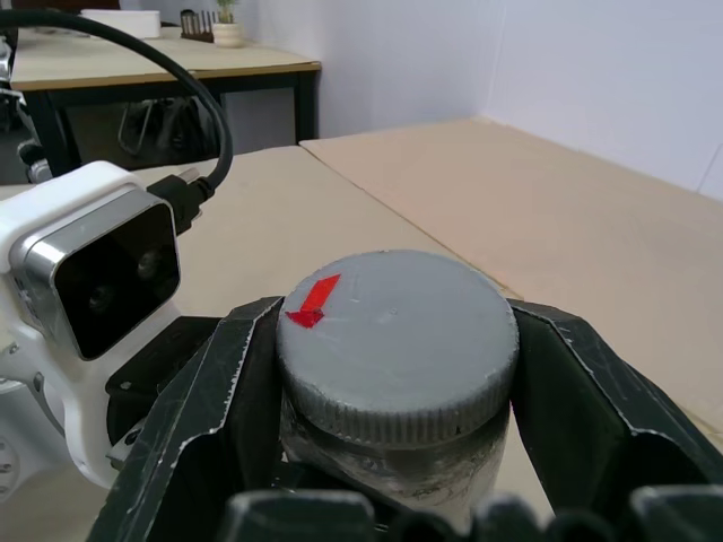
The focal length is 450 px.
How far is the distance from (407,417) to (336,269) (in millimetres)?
41

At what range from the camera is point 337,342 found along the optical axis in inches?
3.25

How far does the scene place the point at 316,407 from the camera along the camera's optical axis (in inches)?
2.98

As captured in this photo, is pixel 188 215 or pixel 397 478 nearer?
pixel 397 478

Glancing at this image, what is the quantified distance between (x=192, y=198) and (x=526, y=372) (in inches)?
5.09

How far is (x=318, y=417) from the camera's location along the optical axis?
77 mm

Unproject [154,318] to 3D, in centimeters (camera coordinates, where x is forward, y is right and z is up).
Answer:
(15.7, -7.1, -1.8)

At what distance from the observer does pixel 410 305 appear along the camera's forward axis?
9.0 cm

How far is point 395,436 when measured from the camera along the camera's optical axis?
0.240ft

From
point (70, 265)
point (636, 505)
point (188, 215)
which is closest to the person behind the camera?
point (636, 505)

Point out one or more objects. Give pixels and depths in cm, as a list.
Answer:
- whole lid [397, 339]: 8.3 cm

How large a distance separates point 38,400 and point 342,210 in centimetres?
39.7

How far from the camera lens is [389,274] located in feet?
0.320

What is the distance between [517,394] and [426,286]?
0.028m

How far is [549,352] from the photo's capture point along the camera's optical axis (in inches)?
2.99

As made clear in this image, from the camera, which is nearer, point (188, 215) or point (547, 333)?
point (547, 333)

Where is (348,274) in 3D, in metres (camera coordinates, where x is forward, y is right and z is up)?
(0.099, -0.001, -0.002)

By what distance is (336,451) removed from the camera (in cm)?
8.2
